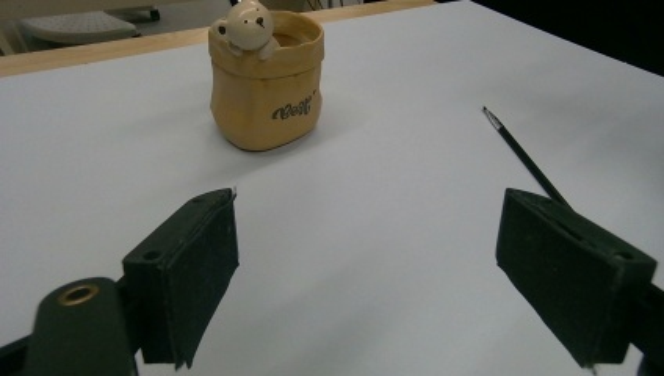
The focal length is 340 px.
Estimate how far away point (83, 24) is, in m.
1.50
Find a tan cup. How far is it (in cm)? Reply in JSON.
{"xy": [267, 102], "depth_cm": 22.9}
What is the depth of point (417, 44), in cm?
43.9
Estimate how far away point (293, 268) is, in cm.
19.0
